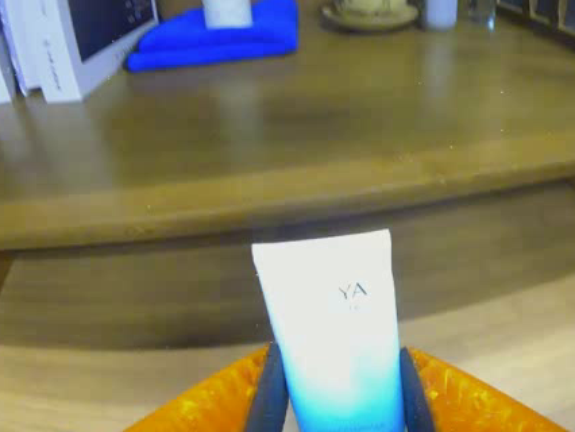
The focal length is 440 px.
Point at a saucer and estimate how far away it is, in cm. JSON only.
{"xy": [366, 24], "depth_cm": 35.2}
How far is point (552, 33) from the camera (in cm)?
35.8
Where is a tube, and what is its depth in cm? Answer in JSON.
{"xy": [324, 277], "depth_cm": 12.2}
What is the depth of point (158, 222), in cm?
16.4
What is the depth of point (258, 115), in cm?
23.7
